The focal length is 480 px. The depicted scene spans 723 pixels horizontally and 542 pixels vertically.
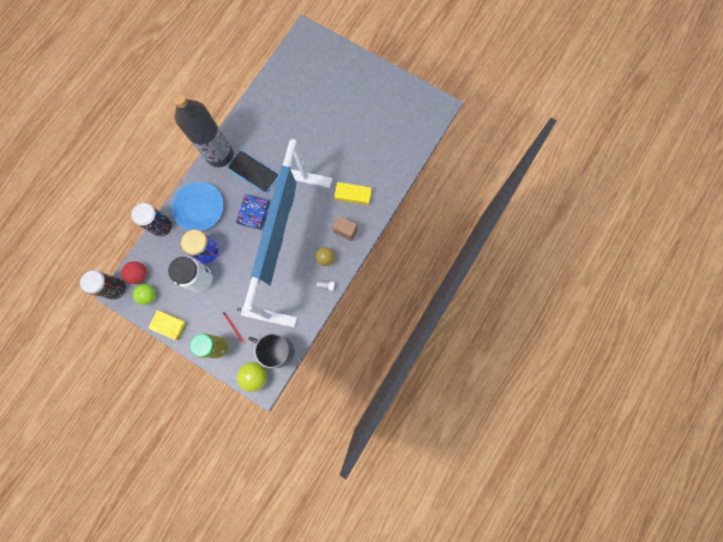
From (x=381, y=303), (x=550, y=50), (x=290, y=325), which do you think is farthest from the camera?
(x=550, y=50)

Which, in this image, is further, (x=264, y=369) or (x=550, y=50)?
(x=550, y=50)

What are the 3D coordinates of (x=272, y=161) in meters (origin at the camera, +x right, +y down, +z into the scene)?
(-0.274, -0.339, 1.484)

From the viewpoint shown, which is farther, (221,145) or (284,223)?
(221,145)

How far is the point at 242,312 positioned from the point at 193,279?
169mm

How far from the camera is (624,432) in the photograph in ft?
6.63

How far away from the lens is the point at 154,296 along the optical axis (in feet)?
4.53

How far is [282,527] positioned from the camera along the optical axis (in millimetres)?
1984

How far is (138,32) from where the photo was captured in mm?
2470

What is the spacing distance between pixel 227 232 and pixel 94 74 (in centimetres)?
161.2

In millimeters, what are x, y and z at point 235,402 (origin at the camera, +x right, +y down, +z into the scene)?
(-551, 576, 2090)

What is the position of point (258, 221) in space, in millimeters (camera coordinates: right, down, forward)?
(-305, -147, 1420)

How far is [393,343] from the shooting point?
6.962 ft

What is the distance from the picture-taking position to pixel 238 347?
1373 mm

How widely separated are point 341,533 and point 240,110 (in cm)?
168.7

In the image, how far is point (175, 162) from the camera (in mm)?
2323

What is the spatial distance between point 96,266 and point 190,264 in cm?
121.4

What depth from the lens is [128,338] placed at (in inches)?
84.99

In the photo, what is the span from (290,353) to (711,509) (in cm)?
193.6

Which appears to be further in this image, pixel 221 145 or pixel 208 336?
pixel 221 145

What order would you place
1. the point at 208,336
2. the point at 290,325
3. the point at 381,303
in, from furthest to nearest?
the point at 381,303
the point at 290,325
the point at 208,336

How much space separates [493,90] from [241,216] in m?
1.55

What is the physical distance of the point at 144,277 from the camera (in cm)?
139.0
